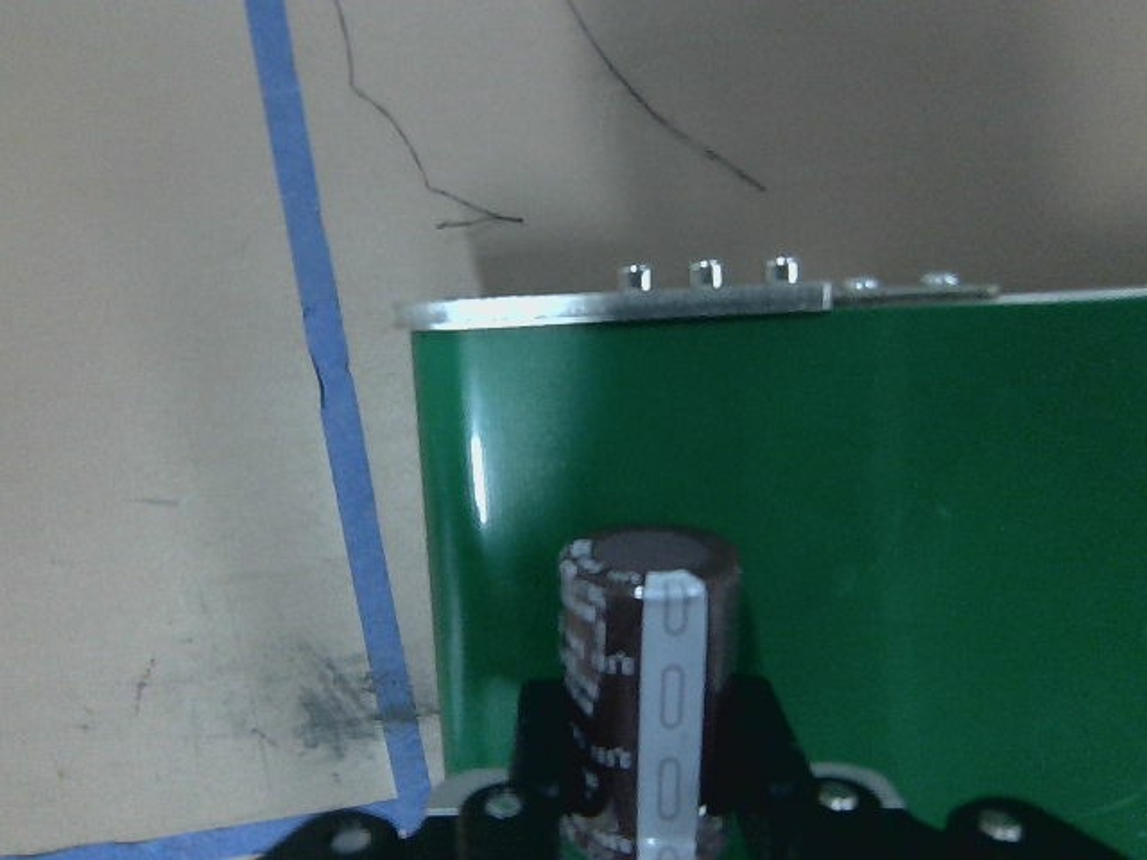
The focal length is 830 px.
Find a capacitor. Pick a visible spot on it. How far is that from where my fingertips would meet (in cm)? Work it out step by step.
Where the fingertips would meet: at (642, 730), depth ≈ 16.0 cm
Capacitor: at (647, 592), depth ≈ 13.5 cm
Ahead = object depth − fingertip depth = 13.5 − 16.0 = -2.5 cm
Right of the fingertips ≈ -0.1 cm
Down from the fingertips ≈ -3.2 cm
Straight-line distance = √(ahead² + right² + down²) = √((-2.5)² + (-0.1)² + (-3.2)²) = 4.1 cm
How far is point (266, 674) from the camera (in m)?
0.237
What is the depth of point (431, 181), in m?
0.218
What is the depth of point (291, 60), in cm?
21.3
